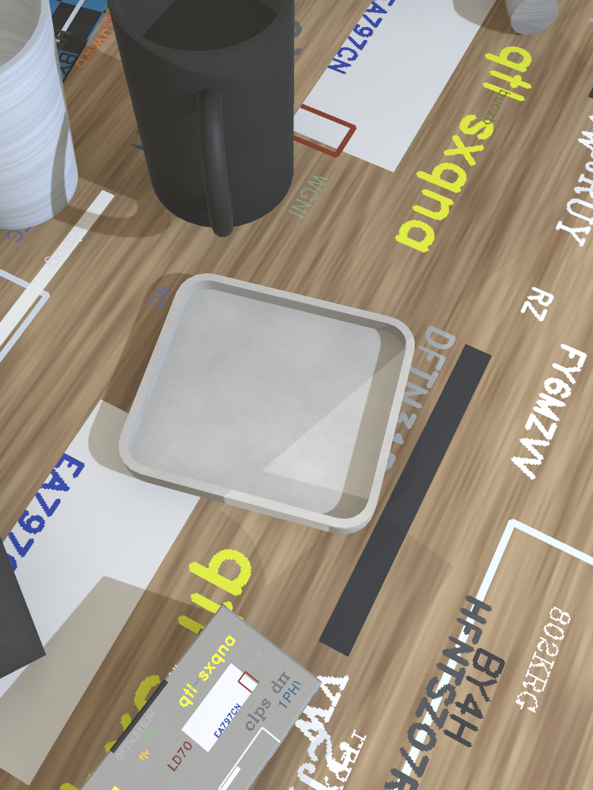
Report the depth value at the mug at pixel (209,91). about 327 mm
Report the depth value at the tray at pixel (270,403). about 374 mm
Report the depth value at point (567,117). about 449 mm
